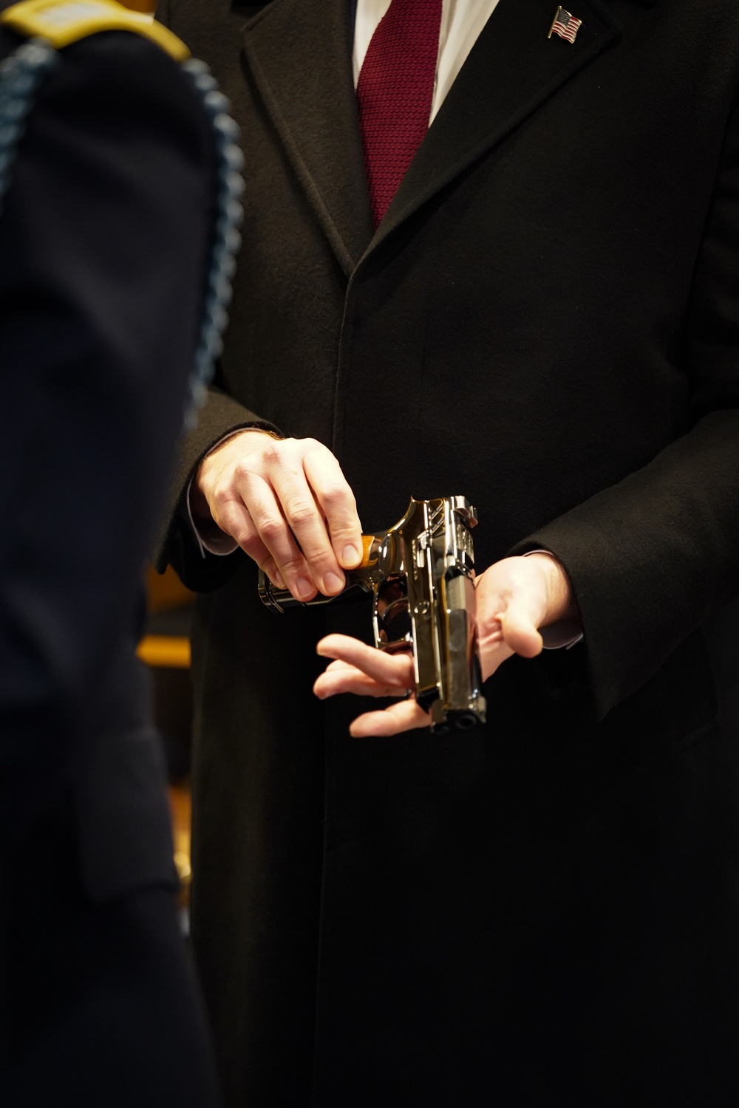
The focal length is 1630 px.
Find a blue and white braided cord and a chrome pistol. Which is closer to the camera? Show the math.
Blue and white braided cord: at (222, 234), depth ≈ 102.1 cm
Chrome pistol: at (421, 605), depth ≈ 128.4 cm
Comparison: 102.1 < 128.4
Answer: blue and white braided cord
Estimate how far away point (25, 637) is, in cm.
92.4
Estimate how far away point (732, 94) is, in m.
1.471
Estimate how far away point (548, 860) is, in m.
1.533
